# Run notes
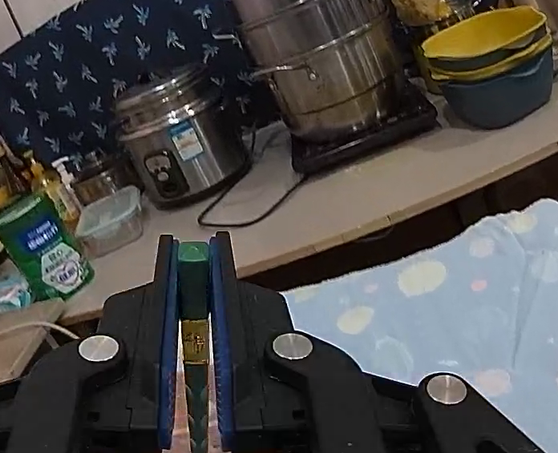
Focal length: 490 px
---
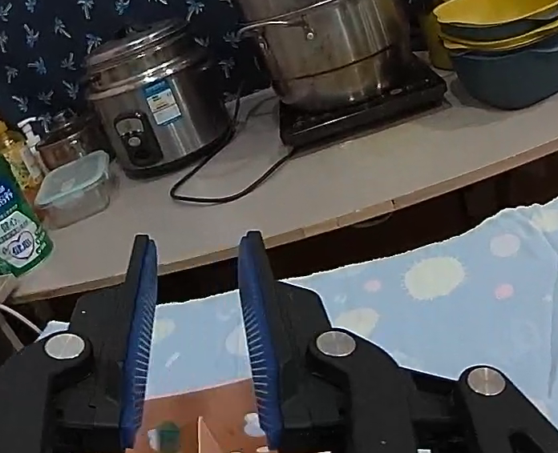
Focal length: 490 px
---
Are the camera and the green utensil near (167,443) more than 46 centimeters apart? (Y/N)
N.

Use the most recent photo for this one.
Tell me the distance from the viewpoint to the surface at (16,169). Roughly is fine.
Approx. 97 centimeters.

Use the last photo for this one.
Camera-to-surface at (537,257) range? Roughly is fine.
Approx. 45 centimeters.

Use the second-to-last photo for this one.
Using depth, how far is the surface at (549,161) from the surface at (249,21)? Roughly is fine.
Approx. 58 centimeters.

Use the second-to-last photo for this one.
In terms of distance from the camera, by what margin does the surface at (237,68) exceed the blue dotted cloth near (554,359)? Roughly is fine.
Approx. 79 centimeters.

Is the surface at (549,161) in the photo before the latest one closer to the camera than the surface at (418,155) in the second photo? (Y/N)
N.

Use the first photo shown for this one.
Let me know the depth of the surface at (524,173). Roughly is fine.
Approx. 78 centimeters.

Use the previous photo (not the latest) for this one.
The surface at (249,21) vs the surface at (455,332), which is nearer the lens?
The surface at (455,332).

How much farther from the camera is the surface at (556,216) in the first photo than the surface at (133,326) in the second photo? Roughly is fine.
47 centimeters.

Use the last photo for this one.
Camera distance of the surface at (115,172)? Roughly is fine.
Approx. 102 centimeters.

